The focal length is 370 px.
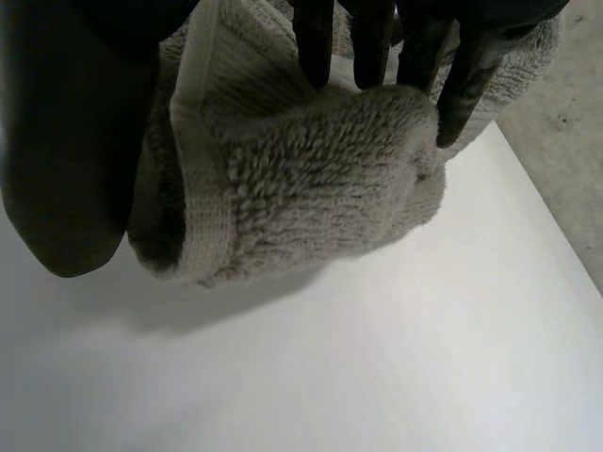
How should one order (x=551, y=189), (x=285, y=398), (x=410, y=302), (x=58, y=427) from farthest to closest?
(x=551, y=189) > (x=410, y=302) > (x=285, y=398) > (x=58, y=427)

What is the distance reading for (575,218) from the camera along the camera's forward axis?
0.56m

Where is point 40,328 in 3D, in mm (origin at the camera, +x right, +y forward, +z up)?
(-123, 175, -50)

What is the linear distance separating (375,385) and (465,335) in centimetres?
11.3

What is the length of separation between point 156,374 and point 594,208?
63.0 centimetres

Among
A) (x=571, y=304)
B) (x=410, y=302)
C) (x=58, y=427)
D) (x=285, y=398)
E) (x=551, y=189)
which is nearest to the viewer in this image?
(x=58, y=427)

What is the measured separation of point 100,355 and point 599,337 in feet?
1.79

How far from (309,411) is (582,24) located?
624 mm

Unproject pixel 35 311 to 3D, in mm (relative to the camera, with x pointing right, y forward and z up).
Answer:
(-127, 177, -43)

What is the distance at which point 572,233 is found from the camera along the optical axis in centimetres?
56.6

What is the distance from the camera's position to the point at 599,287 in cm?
55.6

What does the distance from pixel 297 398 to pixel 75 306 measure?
132mm

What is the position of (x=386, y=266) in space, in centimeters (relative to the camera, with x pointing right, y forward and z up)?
(7.0, 29.6, -3.5)

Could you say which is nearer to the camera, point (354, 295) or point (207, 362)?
point (207, 362)

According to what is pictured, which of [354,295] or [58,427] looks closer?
[58,427]

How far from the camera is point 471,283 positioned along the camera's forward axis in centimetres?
34.6

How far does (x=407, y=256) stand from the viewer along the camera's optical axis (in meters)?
0.31

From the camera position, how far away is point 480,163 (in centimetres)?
45.2

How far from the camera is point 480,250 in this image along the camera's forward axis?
37.4 centimetres

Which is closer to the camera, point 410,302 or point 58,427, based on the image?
point 58,427

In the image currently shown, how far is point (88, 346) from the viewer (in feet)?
0.60

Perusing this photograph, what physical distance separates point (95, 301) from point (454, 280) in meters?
0.29

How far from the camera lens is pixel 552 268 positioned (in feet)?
1.50
